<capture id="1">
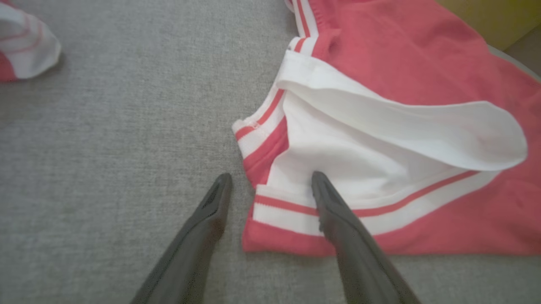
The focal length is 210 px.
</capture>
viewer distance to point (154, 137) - 95 millimetres
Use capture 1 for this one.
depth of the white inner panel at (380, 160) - 105 millimetres
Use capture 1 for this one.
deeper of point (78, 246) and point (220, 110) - Point (220, 110)
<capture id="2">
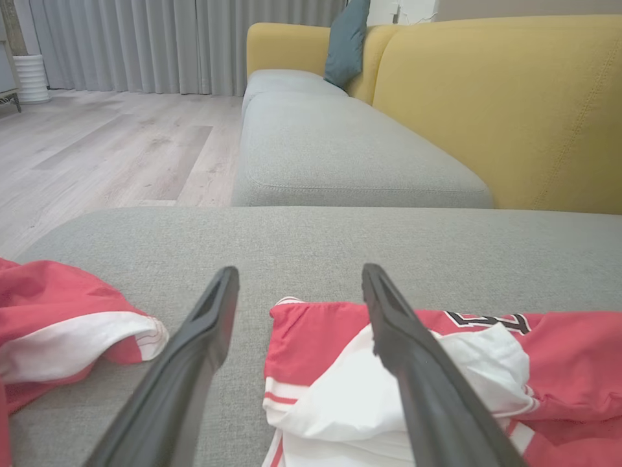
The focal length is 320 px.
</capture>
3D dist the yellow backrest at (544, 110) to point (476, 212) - 334 millimetres
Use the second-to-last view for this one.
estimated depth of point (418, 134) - 104 millimetres
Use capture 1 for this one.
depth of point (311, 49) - 120 millimetres
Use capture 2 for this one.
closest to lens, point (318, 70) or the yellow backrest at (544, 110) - The yellow backrest at (544, 110)
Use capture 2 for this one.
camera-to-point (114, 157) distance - 1599 millimetres
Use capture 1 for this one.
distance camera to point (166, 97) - 105 millimetres
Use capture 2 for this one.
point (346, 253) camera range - 340 millimetres
